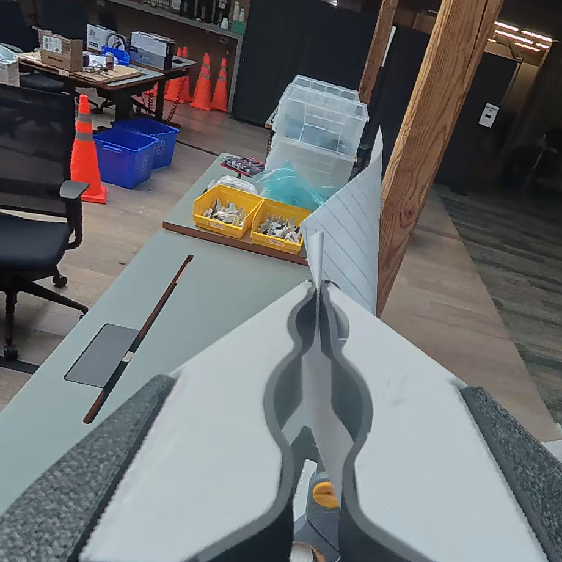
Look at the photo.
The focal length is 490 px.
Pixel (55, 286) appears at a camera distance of 2.8 m.
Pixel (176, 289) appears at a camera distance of 1.6 m.
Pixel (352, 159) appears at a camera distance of 2.1 m.
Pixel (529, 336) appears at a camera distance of 3.6 m.
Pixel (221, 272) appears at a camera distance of 1.8 m.
